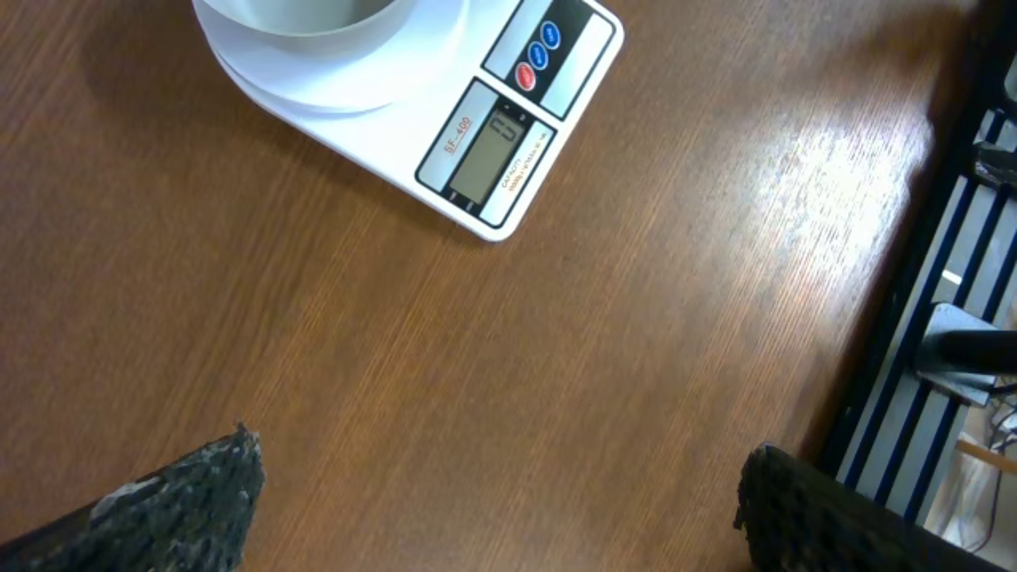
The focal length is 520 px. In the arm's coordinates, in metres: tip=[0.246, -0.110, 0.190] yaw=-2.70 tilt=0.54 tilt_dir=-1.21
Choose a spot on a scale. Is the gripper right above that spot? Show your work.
Scale: pixel (442, 94)
Spot straight below the gripper: (488, 375)
Error right in the picture: about -0.027 m
Error up in the picture: about 0.153 m
Picture right, in the arm's axes = (cos(yaw), sin(yaw)) = (cos(-2.70), sin(-2.70)) = (-0.904, -0.427)
Picture up, in the arm's axes = (-sin(yaw), cos(yaw)) = (0.427, -0.904)
Move = error right * picture right + error up * picture up = -0.027 * (-0.904, -0.427) + 0.153 * (0.427, -0.904) = (0.090, -0.127) m
Target = tip + move = (0.246, -0.110) + (0.090, -0.127) = (0.336, -0.237) m
Length of the move = sqrt(0.090^2 + (-0.127)^2) = 0.156 m
Lined up (within 0.02 m)? 0.156 >= 0.02, so no
